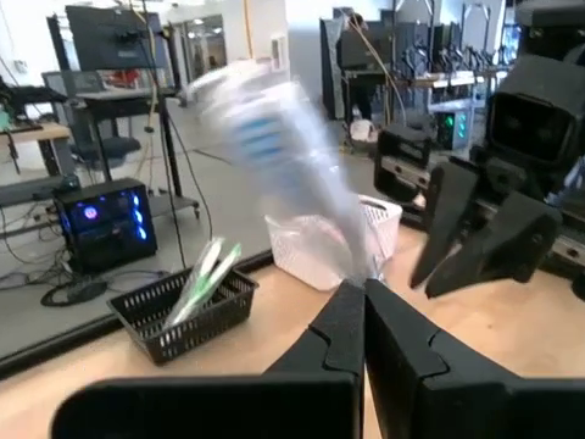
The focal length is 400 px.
What's the z-distance of the spot at (486, 416) from the camera? Tell me briefly. Answer: Depth: 0.04 m.
The spot at (396, 72) further away than the spot at (73, 240)? Answer: Yes.
What distance separates the spot at (116, 18) from the camera? Tell me briefly. Answer: It's 2.45 m away.
distance from the spot at (73, 240) to the spot at (486, 416)? Tell me briefly. Answer: Around 2.60 m.
